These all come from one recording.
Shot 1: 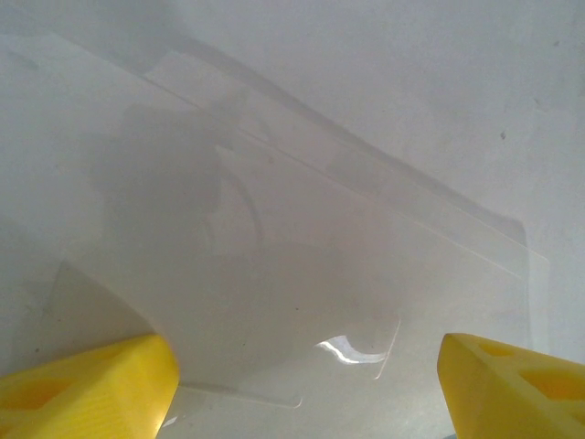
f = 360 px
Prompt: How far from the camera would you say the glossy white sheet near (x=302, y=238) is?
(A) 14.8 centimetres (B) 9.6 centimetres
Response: (B) 9.6 centimetres

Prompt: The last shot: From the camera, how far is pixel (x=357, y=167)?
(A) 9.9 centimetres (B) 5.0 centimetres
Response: (A) 9.9 centimetres

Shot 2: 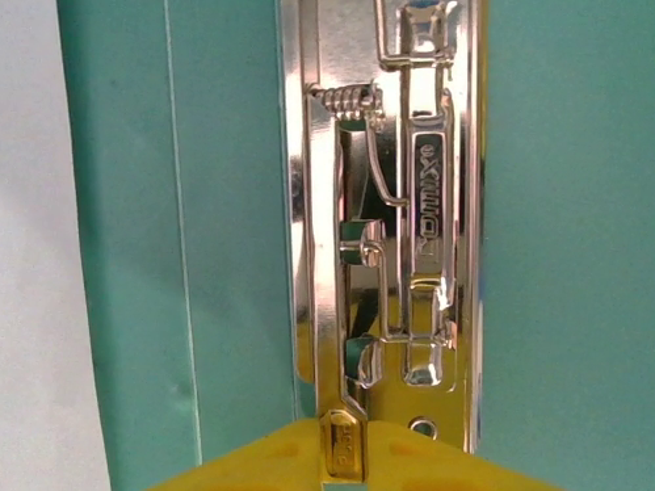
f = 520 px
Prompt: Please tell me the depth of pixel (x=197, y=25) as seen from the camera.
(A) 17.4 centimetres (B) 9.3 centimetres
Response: (B) 9.3 centimetres

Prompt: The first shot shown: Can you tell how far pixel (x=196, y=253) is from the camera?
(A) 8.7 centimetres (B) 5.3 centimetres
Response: (A) 8.7 centimetres

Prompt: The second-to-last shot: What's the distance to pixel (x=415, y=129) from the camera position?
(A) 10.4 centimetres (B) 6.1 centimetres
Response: (A) 10.4 centimetres

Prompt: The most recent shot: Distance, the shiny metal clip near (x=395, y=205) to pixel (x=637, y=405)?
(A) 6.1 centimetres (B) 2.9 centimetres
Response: (A) 6.1 centimetres

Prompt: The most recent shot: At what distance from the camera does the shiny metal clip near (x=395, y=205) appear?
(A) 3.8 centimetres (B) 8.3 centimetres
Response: (B) 8.3 centimetres

